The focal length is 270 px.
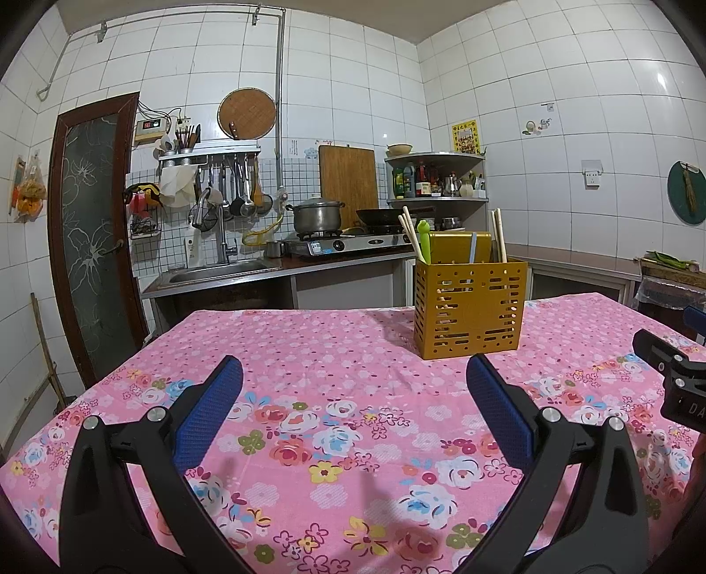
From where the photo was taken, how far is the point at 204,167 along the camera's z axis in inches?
49.44

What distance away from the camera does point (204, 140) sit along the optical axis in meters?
1.25

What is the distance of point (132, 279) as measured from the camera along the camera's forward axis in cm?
117.6

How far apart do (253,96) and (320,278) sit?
1226 mm

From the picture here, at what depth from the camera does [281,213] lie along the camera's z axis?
155.5cm

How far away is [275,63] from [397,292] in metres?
1.71

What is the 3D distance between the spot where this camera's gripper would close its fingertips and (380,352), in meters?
0.25

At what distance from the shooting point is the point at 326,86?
156.6 cm

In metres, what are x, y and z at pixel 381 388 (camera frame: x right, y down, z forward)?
(0.033, 0.121, 0.291)

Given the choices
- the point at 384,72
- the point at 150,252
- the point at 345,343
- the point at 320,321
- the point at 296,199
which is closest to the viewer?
the point at 345,343

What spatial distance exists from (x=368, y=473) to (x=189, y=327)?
16.98 inches

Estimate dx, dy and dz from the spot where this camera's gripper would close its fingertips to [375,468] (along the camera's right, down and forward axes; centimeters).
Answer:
(1.8, 11.3, 4.9)

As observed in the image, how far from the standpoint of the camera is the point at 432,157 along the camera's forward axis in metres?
1.72

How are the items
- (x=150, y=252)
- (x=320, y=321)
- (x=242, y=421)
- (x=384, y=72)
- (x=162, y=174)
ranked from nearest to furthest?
(x=242, y=421), (x=320, y=321), (x=162, y=174), (x=150, y=252), (x=384, y=72)

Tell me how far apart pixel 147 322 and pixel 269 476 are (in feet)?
5.23

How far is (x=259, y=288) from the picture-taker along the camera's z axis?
1.11 m

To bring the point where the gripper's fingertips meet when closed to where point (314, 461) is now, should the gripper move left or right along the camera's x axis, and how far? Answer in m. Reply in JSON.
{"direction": "left", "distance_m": 0.031}

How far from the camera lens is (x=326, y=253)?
1208 millimetres

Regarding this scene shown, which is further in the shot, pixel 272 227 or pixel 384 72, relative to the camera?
pixel 384 72

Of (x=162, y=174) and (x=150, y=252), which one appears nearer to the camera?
(x=162, y=174)

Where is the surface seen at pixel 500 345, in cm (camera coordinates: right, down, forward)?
(21.3, 9.2, 34.6)

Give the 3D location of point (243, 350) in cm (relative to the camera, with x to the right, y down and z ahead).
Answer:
(-16.7, 10.5, 38.4)

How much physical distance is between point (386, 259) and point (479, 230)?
40.72 inches

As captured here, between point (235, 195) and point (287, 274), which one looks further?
point (235, 195)

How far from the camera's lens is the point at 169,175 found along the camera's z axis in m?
1.07

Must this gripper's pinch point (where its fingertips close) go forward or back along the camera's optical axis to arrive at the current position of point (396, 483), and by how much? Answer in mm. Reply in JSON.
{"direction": "forward", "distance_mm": 32}

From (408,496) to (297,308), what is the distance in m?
1.02
